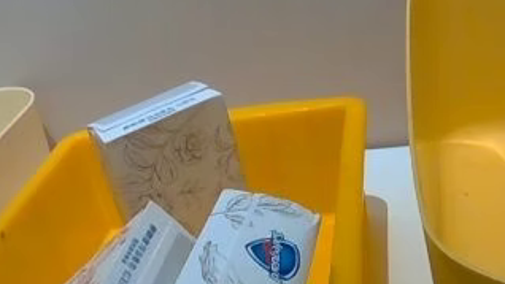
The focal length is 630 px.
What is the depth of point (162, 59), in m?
0.430
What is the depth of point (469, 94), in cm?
38.0
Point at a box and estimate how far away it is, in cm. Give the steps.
Location: (169, 153)
Edges: (113, 188), (234, 142)
Apparent size = sqrt((234 - 113)^2 + (188 - 142)^2) = 129 px
Real size: about 6.2 cm
Depth = focal length * real size / apparent size = 630 * 6.2 / 129 = 30.3 cm
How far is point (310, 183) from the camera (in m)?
0.348
